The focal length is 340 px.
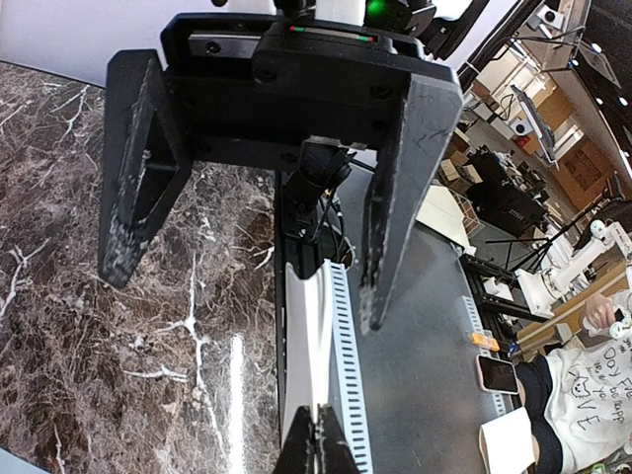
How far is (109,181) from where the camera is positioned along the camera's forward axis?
0.092 m

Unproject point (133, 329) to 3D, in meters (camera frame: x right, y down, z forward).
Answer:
(-0.192, 0.100, 0.333)

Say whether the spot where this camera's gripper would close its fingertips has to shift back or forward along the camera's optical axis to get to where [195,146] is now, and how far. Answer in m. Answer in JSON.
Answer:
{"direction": "forward", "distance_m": 0.054}

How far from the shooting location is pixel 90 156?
0.430m

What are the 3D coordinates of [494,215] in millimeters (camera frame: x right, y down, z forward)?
(1967, -241, 3212)

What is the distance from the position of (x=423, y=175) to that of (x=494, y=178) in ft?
11.926

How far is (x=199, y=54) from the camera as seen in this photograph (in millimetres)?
117

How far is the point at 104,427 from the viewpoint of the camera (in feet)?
0.833

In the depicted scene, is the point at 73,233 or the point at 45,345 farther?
the point at 73,233

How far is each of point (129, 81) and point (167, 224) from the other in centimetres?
37.1

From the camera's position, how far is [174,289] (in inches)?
15.28

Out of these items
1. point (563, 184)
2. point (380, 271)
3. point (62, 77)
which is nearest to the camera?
point (380, 271)

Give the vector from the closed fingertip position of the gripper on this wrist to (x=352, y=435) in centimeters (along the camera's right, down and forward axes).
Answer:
(5.3, 19.5, 28.5)

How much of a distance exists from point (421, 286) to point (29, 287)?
25.31 inches

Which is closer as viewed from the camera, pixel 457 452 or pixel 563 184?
pixel 457 452

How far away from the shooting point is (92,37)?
0.493 meters

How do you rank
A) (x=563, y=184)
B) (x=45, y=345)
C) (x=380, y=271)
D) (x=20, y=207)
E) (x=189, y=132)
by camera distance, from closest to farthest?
(x=380, y=271), (x=189, y=132), (x=45, y=345), (x=20, y=207), (x=563, y=184)

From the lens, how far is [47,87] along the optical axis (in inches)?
17.92

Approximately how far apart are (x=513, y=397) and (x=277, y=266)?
0.587 m

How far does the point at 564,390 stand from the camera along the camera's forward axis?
657mm

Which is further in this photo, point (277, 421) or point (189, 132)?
point (277, 421)

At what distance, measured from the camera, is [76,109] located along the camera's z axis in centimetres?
46.5

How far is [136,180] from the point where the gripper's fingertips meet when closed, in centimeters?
9.4

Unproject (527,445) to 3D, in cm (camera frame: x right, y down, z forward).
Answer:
(44.2, 41.7, 49.3)

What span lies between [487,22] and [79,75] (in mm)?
847

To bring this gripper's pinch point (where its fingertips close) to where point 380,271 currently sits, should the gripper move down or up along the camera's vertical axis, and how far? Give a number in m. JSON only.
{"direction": "up", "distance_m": 0.045}
